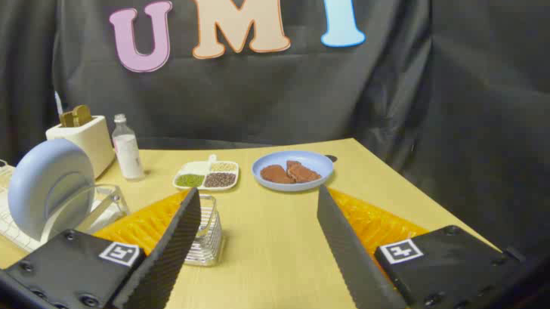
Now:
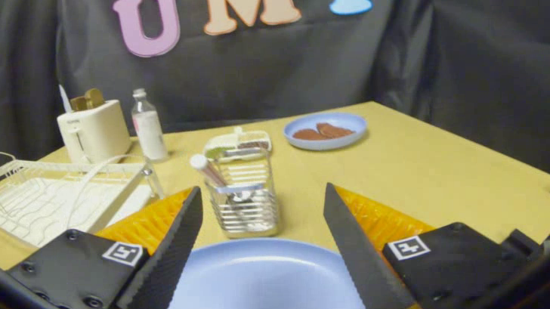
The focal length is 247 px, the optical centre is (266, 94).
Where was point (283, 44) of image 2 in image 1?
[270, 73]
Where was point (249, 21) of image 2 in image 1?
[237, 47]
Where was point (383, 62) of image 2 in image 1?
[370, 98]
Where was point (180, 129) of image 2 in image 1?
[163, 146]
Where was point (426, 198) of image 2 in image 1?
hidden
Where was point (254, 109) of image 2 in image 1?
[235, 133]
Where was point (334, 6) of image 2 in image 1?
[325, 37]
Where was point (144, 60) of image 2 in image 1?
[135, 75]
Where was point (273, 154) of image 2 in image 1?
[237, 188]
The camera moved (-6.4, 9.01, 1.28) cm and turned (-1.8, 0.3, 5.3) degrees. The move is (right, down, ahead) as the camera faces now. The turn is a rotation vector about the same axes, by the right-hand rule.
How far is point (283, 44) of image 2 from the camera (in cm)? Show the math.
Same point in image 1: (270, 73)
Lens distortion: too large to triangulate
Estimated depth: about 89.2 cm
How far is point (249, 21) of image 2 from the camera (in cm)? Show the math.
Same point in image 1: (237, 47)
Lens distortion: too large to triangulate
Estimated depth: about 87.2 cm
